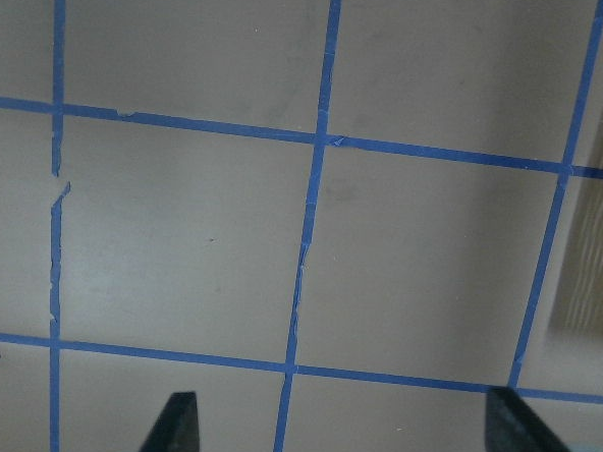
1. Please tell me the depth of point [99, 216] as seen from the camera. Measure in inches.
18.2 in.
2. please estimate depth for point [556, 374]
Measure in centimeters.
50.0 cm.
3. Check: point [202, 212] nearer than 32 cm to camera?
No.
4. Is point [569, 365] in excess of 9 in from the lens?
Yes.
